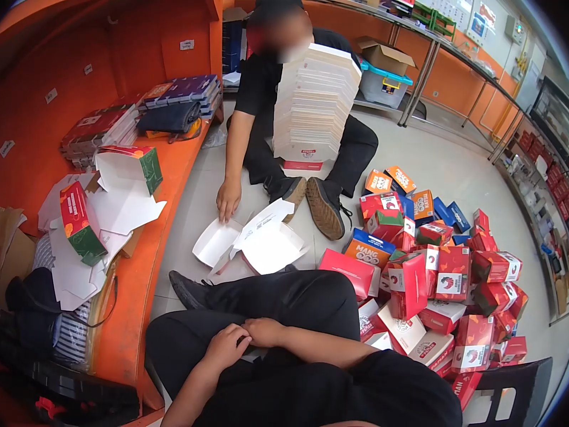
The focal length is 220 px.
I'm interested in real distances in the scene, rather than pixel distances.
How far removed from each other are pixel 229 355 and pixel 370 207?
73.0 centimetres

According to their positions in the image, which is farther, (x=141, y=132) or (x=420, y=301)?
(x=141, y=132)

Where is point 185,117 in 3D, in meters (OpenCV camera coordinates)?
(-0.384, -0.381, 0.744)

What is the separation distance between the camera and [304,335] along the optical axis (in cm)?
41.7

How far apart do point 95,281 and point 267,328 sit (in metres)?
0.41

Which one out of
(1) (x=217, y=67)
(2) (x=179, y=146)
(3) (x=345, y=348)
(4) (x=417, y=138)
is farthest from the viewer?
(4) (x=417, y=138)

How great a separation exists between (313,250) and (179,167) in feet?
1.84

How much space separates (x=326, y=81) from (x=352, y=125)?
1.221 feet

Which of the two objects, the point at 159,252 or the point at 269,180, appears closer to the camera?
the point at 159,252

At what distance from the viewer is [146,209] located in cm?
46.3

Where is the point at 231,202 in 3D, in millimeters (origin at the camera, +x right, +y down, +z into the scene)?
(-184, -40, 748)

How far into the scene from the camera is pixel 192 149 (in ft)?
2.49

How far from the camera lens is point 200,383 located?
0.998 feet

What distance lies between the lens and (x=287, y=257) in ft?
2.40

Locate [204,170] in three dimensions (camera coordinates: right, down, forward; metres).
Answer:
(-0.363, -0.201, 0.952)

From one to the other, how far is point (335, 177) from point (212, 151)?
0.61 metres

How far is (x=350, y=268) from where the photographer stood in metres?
0.63

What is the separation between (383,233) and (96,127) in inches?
47.49

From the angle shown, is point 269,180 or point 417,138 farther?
point 417,138

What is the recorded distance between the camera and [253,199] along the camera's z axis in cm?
89.5

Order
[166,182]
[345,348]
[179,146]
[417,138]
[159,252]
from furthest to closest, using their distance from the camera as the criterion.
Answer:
[417,138] > [179,146] > [166,182] > [159,252] > [345,348]

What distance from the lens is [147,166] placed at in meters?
0.44

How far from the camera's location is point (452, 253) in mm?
551
